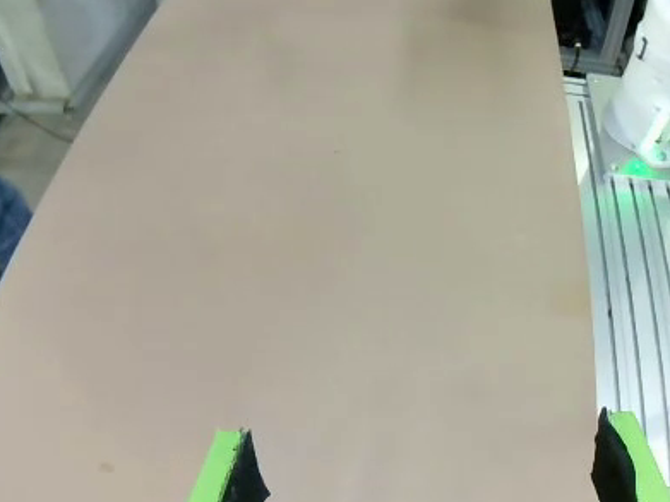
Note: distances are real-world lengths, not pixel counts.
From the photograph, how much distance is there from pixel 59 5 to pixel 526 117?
70.61 inches

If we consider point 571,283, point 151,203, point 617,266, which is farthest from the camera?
point 617,266

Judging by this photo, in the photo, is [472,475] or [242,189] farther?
[242,189]

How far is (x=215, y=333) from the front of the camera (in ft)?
1.837

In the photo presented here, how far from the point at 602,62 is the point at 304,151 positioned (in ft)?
5.776

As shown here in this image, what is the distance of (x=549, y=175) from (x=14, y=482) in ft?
2.058

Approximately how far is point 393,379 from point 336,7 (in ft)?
1.934

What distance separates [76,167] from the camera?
69.8cm

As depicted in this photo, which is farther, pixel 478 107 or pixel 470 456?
pixel 478 107

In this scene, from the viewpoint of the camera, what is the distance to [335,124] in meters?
0.720

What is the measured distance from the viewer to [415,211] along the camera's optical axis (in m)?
0.636

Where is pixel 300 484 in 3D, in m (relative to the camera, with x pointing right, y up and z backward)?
(-0.029, -0.186, -0.474)

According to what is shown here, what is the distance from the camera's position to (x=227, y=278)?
595 millimetres

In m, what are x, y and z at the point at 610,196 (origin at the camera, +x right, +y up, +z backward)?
(0.395, 0.079, -0.830)

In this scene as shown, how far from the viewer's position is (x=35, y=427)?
0.503 m

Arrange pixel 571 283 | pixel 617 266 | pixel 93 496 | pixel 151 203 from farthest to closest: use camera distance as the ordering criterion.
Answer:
pixel 617 266, pixel 151 203, pixel 571 283, pixel 93 496

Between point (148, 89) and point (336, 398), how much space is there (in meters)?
0.490

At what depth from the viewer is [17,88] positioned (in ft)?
6.948

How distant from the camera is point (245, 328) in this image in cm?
56.2

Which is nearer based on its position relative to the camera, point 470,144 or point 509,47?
point 470,144

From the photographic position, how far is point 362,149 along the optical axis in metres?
0.693

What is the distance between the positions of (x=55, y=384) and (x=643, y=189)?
80.9cm

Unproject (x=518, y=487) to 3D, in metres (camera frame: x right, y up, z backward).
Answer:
(0.147, -0.191, -0.462)
